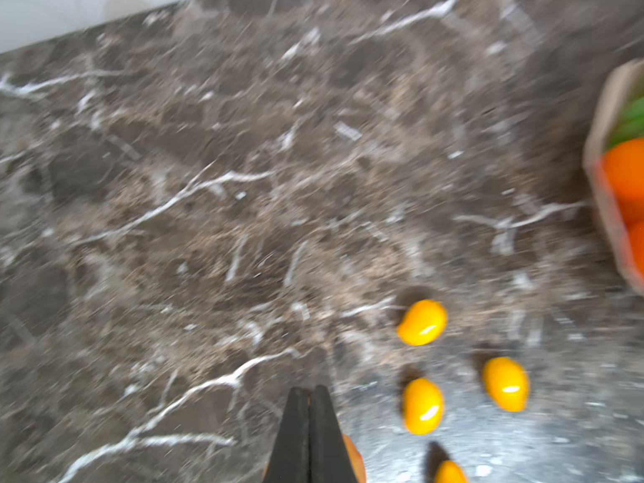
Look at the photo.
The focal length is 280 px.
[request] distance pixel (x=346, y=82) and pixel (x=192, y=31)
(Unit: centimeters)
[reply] Looks like 17.5 centimeters.
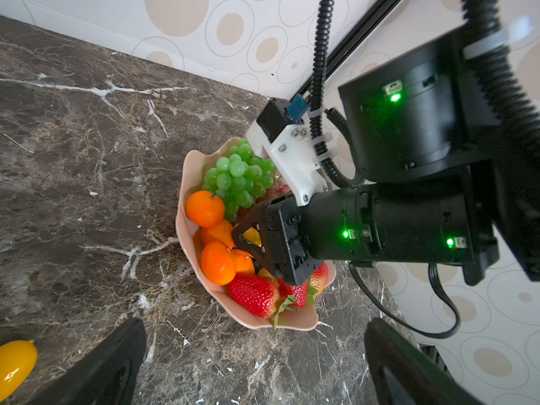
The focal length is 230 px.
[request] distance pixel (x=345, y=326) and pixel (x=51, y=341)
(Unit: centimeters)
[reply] Looks like 40.1 centimeters.
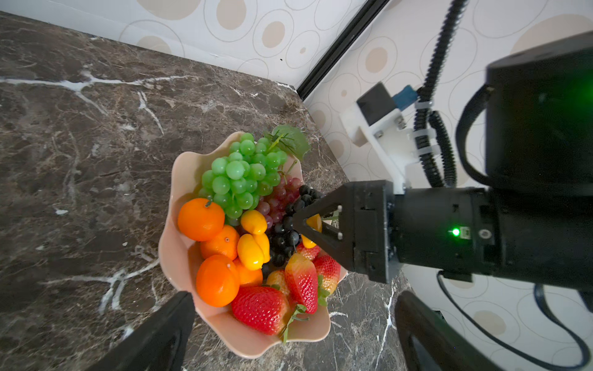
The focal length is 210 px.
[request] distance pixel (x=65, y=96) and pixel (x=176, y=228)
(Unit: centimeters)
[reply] Looks like 20.0 centimeters.
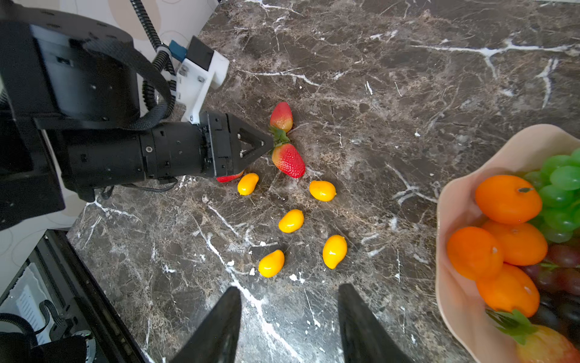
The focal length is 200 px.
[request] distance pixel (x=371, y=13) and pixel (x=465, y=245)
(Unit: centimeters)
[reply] Looks like 39.3 centimeters.
